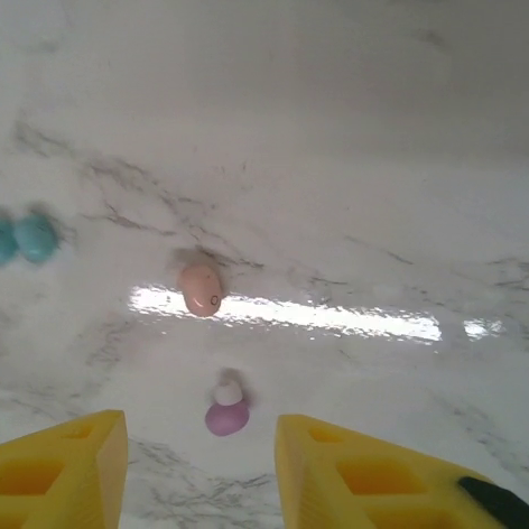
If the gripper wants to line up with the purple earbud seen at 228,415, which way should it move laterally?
right
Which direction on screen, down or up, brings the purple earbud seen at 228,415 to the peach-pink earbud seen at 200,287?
up
